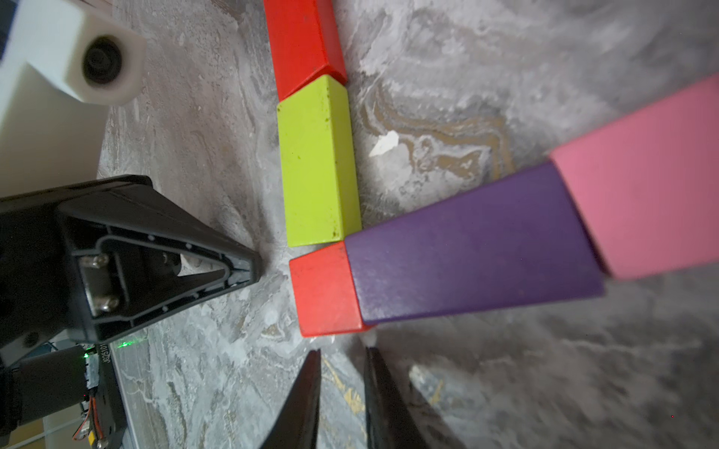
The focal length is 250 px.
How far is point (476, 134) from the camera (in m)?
0.079
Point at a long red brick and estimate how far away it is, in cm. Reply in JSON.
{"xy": [302, 43], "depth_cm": 10.3}
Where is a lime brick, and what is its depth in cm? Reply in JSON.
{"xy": [317, 163], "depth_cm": 9.7}
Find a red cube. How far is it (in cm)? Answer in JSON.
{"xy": [325, 289], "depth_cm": 9.3}
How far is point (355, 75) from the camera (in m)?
0.106
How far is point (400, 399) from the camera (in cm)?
6.8
